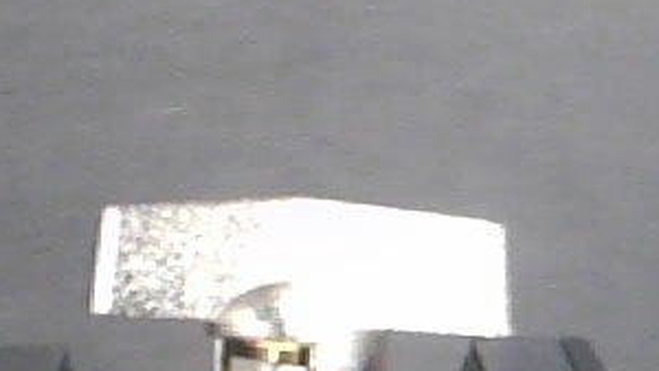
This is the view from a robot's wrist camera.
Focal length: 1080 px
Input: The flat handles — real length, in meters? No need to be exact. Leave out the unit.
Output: 0.05
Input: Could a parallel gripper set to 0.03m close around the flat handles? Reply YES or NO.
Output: YES
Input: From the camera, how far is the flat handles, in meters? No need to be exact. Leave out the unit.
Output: 0.12
